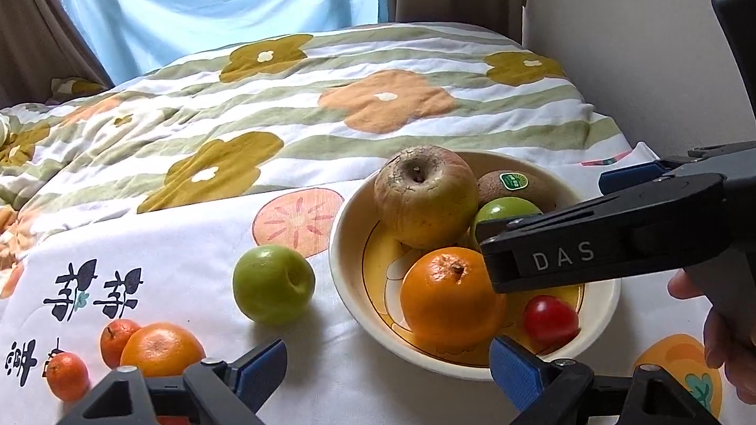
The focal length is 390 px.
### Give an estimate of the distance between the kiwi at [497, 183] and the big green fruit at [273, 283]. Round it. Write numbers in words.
Seventeen centimetres.

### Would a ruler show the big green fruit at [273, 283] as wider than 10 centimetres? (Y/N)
N.

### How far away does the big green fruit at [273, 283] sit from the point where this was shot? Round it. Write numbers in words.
Twenty-three centimetres.

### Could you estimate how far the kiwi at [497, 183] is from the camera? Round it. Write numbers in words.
Twenty-eight centimetres.

